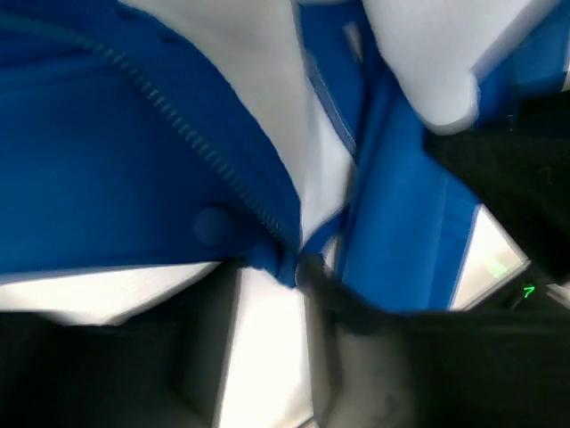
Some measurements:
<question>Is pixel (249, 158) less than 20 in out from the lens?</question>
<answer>Yes</answer>
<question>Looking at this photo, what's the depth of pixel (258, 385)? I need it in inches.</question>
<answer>The camera is 10.8 in from pixel (258, 385).</answer>
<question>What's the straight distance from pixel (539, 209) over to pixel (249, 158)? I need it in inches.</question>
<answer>I'd say 4.7 in.</answer>
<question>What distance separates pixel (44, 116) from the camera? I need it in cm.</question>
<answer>That's 12.3 cm.</answer>
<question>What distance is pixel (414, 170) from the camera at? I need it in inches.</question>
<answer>About 6.9 in.</answer>
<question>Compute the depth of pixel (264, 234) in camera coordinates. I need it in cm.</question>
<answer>Maybe 16.7 cm.</answer>
